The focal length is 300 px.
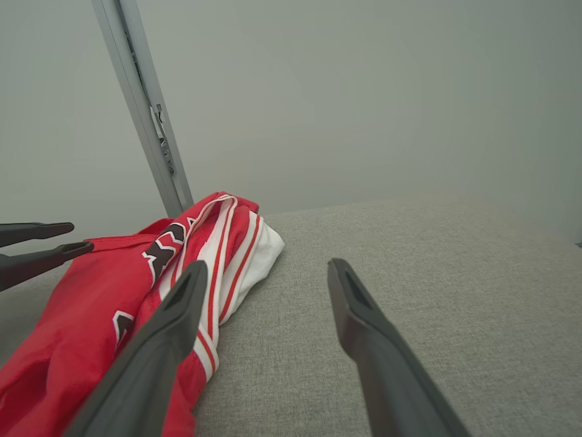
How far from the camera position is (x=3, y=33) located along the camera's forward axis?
1.640 ft

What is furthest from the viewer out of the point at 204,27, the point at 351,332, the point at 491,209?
the point at 204,27

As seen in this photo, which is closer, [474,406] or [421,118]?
[474,406]

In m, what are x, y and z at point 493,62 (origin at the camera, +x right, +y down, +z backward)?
(0.365, -0.280, -0.579)

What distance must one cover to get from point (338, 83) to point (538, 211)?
55.1cm

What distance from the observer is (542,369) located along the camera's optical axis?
0.178 meters

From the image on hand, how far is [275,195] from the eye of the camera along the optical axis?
0.688 m

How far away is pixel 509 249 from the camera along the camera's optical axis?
291 millimetres

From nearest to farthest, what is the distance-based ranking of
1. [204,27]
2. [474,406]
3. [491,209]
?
[474,406]
[491,209]
[204,27]

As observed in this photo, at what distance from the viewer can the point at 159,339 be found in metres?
0.067

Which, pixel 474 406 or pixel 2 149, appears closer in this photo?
pixel 474 406

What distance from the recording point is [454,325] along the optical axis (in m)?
0.212

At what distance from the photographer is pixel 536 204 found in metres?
0.711

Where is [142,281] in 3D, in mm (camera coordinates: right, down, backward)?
(-97, 41, -183)

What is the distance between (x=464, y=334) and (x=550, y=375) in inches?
1.89

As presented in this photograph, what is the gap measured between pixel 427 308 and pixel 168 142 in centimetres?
58.5

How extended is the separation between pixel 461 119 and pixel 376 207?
35.9 centimetres

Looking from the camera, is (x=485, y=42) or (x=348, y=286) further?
(x=485, y=42)

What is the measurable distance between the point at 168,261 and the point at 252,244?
0.072 meters

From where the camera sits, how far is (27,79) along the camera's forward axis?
1.765 ft

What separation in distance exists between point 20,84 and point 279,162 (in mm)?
532

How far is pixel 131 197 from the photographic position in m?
0.663

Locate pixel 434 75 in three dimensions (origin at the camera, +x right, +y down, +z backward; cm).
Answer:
(26.3, -26.2, -58.8)
